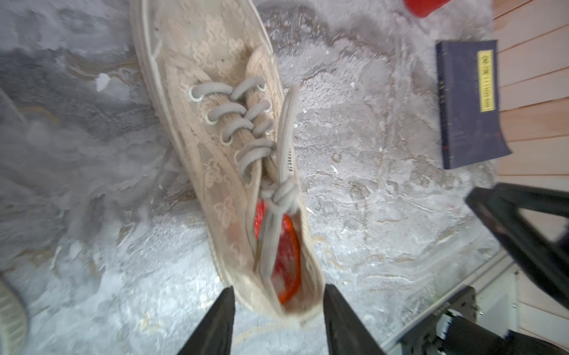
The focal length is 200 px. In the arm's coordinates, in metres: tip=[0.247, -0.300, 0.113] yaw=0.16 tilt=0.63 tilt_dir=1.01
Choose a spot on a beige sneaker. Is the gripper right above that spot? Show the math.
Beige sneaker: pixel (204, 49)
Spot straight below the gripper: (263, 275)
Error right in the picture ≈ -0.027 m
Error up in the picture ≈ 0.133 m
Picture right, in the arm's axes = (cos(yaw), sin(yaw)) = (cos(0.16), sin(0.16)) = (0.987, 0.159)
Picture up, in the arm's axes = (-sin(yaw), cos(yaw)) = (-0.159, 0.987)
Move = error right × picture right + error up × picture up = -0.027 × (0.987, 0.159) + 0.133 × (-0.159, 0.987) = (-0.048, 0.127) m
Target = tip + move = (0.247, -0.300) + (-0.048, 0.127) = (0.199, -0.173) m
Length of the move = √((-0.048)² + 0.127²) = 0.136 m
Lined up (within 0.02 m)? 0.136 ≥ 0.02, so no
